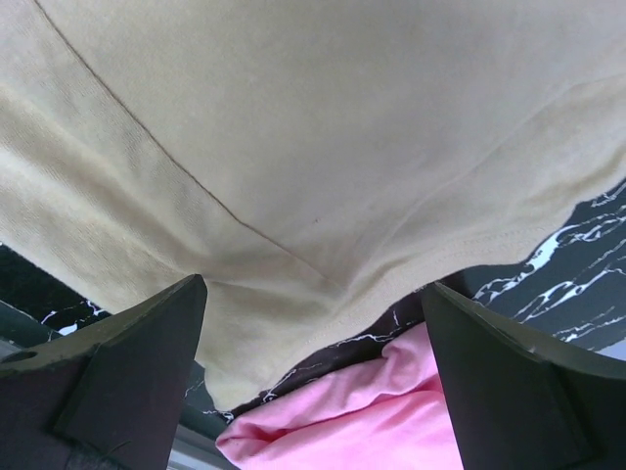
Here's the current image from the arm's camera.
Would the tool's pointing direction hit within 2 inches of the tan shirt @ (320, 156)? Yes.
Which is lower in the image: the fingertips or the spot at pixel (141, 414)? The spot at pixel (141, 414).
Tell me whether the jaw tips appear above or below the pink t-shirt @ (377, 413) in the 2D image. Above.
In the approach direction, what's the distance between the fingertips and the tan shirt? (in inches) 1.5
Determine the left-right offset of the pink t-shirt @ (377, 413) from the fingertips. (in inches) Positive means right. 1.6
